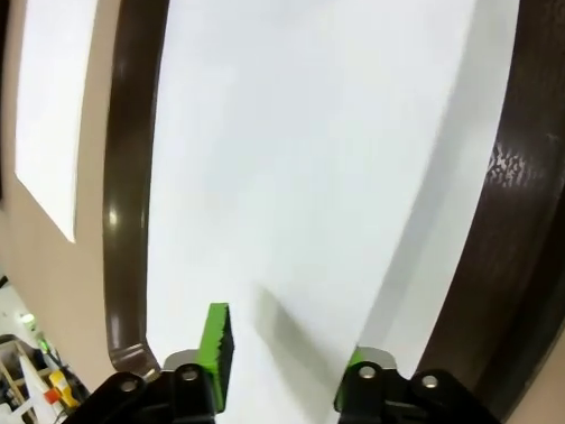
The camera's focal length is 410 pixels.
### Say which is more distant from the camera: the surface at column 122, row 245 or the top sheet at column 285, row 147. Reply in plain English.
Of the surface at column 122, row 245 and the top sheet at column 285, row 147, the camera is farther from the surface at column 122, row 245.

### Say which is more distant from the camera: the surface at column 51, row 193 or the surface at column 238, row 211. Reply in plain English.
Of the surface at column 51, row 193 and the surface at column 238, row 211, the camera is farther from the surface at column 51, row 193.

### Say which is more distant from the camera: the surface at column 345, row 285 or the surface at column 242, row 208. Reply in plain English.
Of the surface at column 345, row 285 and the surface at column 242, row 208, the camera is farther from the surface at column 242, row 208.

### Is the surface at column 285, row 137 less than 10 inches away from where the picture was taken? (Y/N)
Y

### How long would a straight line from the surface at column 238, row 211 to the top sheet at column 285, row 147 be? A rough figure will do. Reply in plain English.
A straight line from the surface at column 238, row 211 to the top sheet at column 285, row 147 would be 2 inches long.

